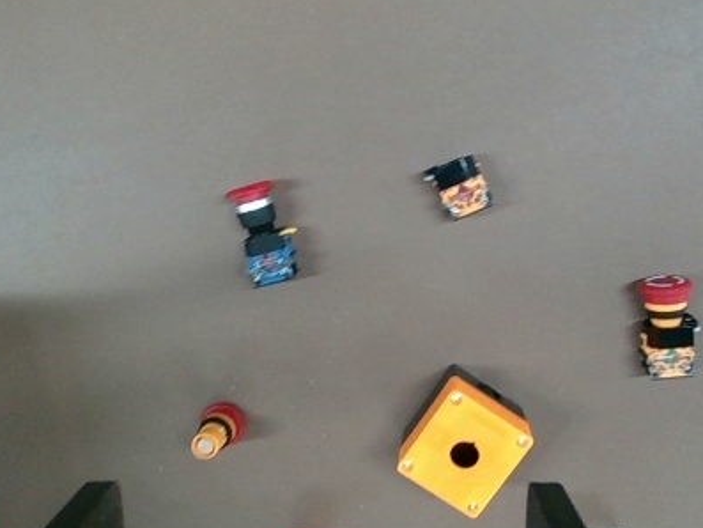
(1) How far off is the orange box seen at <466, 447> from whoever took this picture? Round it.
Solution: It's roughly 0.51 m from the lens.
(2) Give me the range from the camera to the surface at <257, 94>. Round it.
Solution: I'd say 0.54 m.
(3) distance camera the surface at <546, 89>
Round it.
Solution: 0.51 m, roughly.
(4) Depth of the surface at <691, 381> from the viewer? Round it.
Solution: It's roughly 0.53 m from the lens.
(5) Which is closer to the camera if you compare the surface at <670, 130> and the surface at <43, 256>?
Solution: Closer: the surface at <670, 130>
